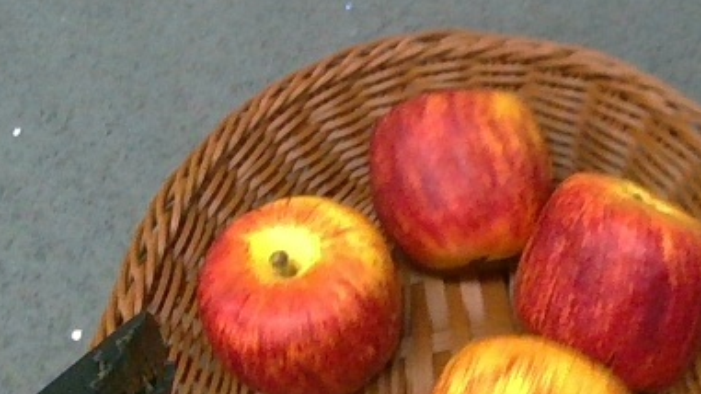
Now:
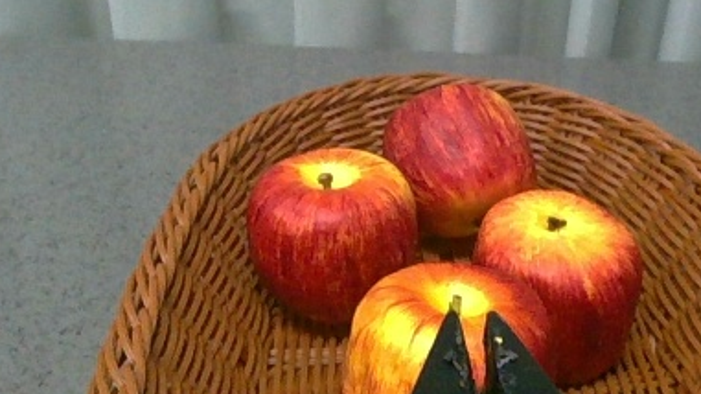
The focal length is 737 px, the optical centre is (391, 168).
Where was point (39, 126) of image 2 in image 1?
[28, 71]
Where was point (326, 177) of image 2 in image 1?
[280, 258]
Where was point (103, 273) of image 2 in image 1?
[88, 296]
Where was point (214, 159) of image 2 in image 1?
[170, 203]
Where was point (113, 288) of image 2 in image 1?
[97, 318]
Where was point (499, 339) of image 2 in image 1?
on the gripper
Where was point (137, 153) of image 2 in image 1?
[127, 110]
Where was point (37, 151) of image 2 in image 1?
[25, 111]
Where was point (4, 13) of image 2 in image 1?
out of view
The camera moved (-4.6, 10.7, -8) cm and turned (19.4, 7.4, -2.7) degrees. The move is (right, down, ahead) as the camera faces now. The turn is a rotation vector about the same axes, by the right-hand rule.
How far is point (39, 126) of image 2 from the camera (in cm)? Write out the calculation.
Match in image 1: (28, 71)
Lens distortion: small
With the camera's turn undone = (28, 71) rotated by (-19.4, -7.4, 2.7) degrees = (-104, 305)
Disparity in y = 305 - 126 = 179 px
Pixels from centre = 305 - 168 = 137 px
Depth = (focal length · move down - pixels from centre · move ahead) / disparity = (737 · 10.7 - 137 · (-8)) / 179 = (7885.9 - (-1096)) / 179 = 8981.9 / 179 = 50.2 cm
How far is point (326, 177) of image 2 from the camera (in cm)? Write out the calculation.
Match in image 1: (280, 258)
Lens distortion: small
With the camera's turn undone = (280, 258) rotated by (-19.4, -7.4, 2.7) degrees = (150, 532)
Disparity in y = 532 - 177 = 355 px
Pixels from centre = 532 - 168 = 364 px
Depth = (focal length · move down - pixels from centre · move ahead) / disparity = (737 · 10.7 - 364 · (-8)) / 355 = (7885.9 - (-2912)) / 355 = 10797.9 / 355 = 30.4 cm
